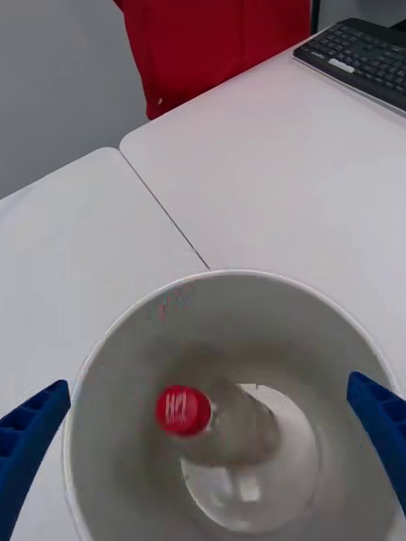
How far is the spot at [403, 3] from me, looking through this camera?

1616 mm

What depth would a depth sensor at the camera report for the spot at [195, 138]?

706 mm

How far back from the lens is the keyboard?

720 mm

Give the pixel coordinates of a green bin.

not found

